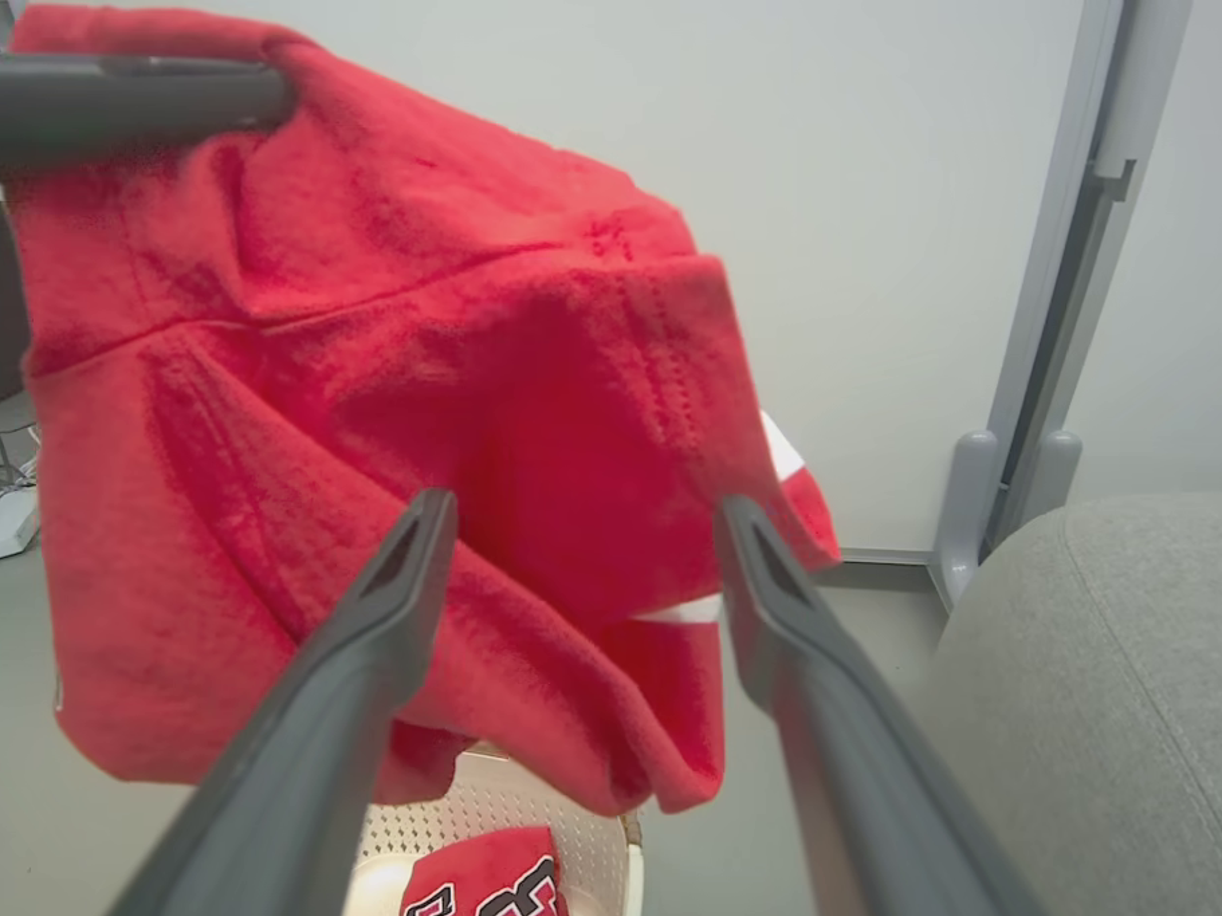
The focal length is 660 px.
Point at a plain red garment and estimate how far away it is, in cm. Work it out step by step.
Location: (381, 376)
Endpoints: (30, 392), (766, 431)
Span in the image = √((766 - 30)² + (431 - 392)²) = 737 px
Physical span ≈ 13.2 cm
Distance from the camera = focal length · physical span / span in the image = 660 · 13.2 / 737 = 11.8 cm
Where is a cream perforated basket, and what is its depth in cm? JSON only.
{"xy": [488, 804], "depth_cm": 52.6}
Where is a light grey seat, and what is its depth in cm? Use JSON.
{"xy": [1210, 696], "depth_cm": 27.0}
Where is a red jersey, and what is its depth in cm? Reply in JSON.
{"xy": [488, 907], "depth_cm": 47.2}
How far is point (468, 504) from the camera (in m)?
0.131
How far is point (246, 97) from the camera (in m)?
0.111
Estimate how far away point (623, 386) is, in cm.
11.1
